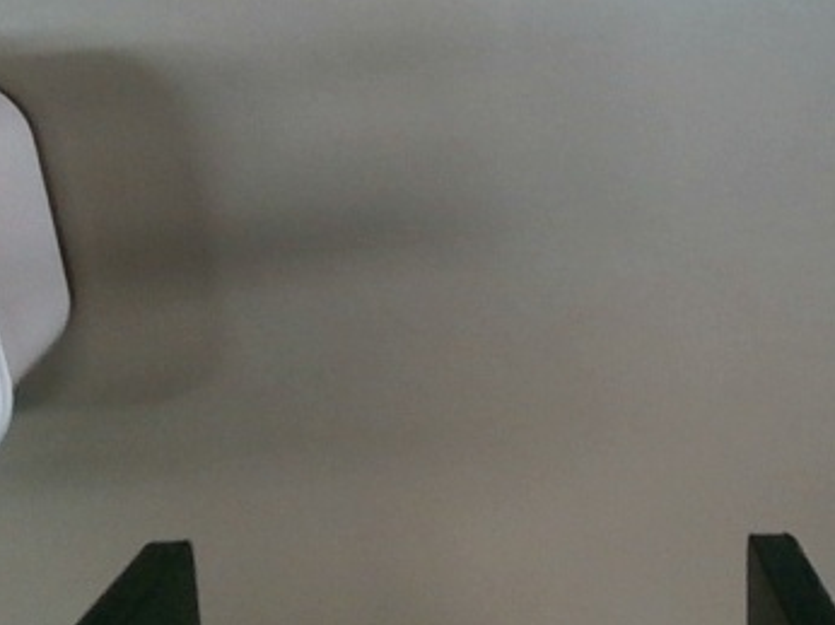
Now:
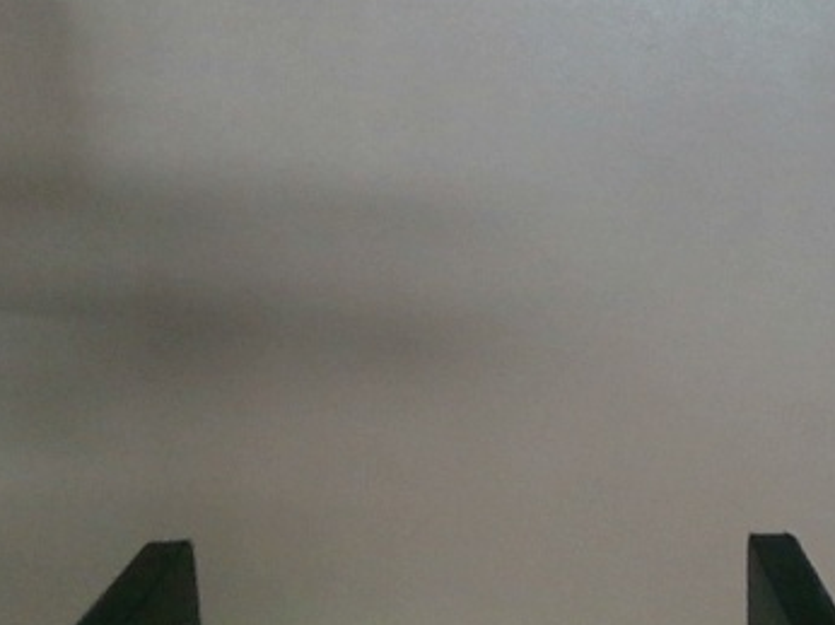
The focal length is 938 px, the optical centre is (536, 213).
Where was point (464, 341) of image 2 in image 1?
[643, 366]
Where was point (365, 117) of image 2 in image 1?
[511, 162]
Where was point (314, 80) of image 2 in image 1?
[454, 135]
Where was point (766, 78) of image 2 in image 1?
out of view
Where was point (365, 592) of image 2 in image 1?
[578, 610]
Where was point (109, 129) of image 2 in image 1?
[256, 216]
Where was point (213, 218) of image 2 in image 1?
[374, 286]
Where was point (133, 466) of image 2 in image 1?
[337, 529]
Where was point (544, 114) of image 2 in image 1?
[695, 130]
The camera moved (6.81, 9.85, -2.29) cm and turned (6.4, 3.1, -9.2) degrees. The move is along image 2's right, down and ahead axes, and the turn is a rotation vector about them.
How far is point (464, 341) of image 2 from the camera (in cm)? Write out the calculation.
In image 1: (643, 366)
Lens distortion: small
Without the rotation = (643, 366) rotated by (-6.4, -3.1, 9.2) degrees = (559, 486)
Disparity in y = 486 - 341 = 145 px
Pixels from centre = 486 - 213 = 273 px
Depth = (focal length × move down - pixels from centre × move ahead) / disparity = (938 × 9.85 - 273 × (-2.29)) / 145 = (9239.3 - (-625.17)) / 145 = 9864.47 / 145 = 68.0 cm
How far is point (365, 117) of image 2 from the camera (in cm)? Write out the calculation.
In image 1: (511, 162)
Lens distortion: small
Without the rotation = (511, 162) rotated by (-6.4, -3.1, 9.2) degrees = (460, 259)
Disparity in y = 259 - 117 = 142 px
Pixels from centre = 259 - 213 = 46 px
Depth = (focal length × move down - pixels from centre × move ahead) / disparity = (938 × 9.85 - 46 × (-2.29)) / 142 = (9239.3 - (-105.34)) / 142 = 9344.64 / 142 = 65.8 cm
